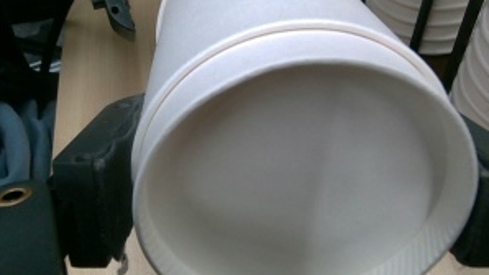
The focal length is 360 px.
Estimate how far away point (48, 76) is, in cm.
35.5
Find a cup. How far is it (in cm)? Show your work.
Location: (299, 148)
Edges: (141, 112), (457, 112)
Apparent size = 457 − 141 = 316 px
Actual size ≈ 5.5 cm
Depth = focal length × actual size ÷ apparent size = 360 × 5.5 ÷ 316 = 6.3 cm
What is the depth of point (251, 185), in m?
0.069
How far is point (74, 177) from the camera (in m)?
0.066
